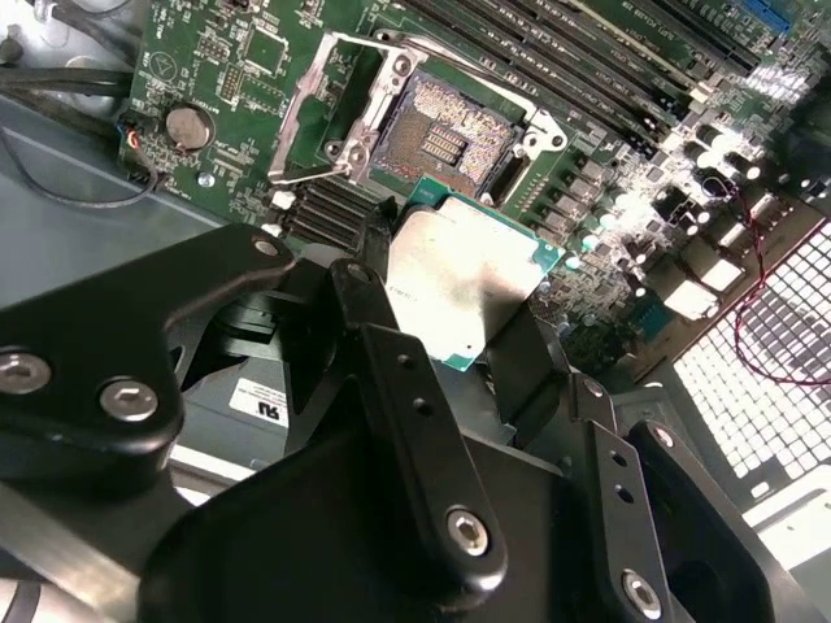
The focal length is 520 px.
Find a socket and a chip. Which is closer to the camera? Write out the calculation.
Socket: at (448, 130), depth ≈ 24.6 cm
Chip: at (461, 273), depth ≈ 14.3 cm
Compare the depths: 14.3 < 24.6
Answer: chip
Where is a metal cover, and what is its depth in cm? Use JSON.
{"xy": [370, 120], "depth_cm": 23.9}
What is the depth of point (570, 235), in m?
0.28
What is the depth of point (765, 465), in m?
0.21
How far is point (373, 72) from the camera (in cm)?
23.3
